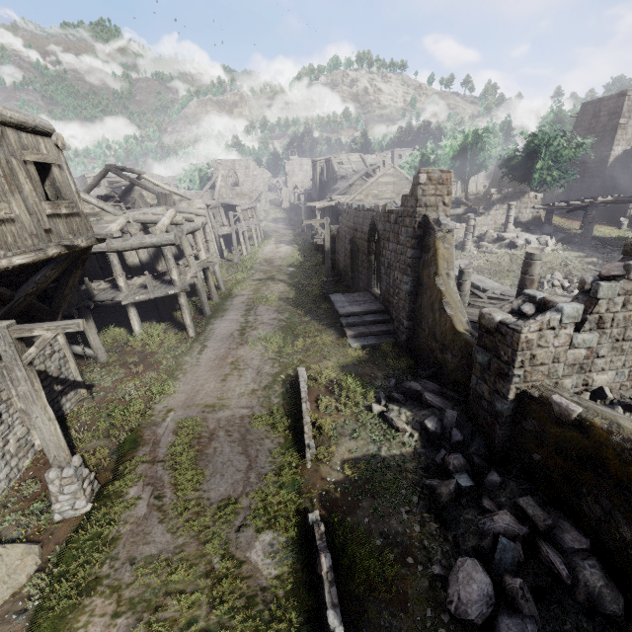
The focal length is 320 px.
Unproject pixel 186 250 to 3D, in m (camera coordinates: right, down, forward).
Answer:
(-6.75, -3.42, 16.44)

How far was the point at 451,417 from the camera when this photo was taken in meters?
9.03

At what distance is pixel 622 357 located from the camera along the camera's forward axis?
26.6ft

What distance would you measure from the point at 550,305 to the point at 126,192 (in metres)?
31.7

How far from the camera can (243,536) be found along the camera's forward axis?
6758 mm

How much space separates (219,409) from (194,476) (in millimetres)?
2469

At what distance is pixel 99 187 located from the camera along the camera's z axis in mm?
50594

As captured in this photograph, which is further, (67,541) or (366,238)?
(366,238)

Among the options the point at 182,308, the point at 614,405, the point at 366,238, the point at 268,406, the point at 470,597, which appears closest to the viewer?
the point at 470,597

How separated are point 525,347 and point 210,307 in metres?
16.4

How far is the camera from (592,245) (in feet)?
74.9

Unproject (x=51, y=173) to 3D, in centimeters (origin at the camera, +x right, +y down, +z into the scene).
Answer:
(-697, -376, 834)

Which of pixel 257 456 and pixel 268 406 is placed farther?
pixel 268 406

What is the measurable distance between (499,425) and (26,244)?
467 inches

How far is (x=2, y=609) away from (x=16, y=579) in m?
0.45

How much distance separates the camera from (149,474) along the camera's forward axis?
322 inches

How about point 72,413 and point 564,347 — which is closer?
point 564,347

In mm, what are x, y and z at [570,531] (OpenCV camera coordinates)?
(4935, 4188, 6133)

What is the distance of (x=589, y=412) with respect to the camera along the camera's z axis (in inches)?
239

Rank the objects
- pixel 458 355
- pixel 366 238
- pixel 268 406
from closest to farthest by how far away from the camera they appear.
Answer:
pixel 458 355 < pixel 268 406 < pixel 366 238

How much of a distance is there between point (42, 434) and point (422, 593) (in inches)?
335

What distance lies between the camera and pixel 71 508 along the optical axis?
7.49 m

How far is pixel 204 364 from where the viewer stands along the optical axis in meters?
12.8
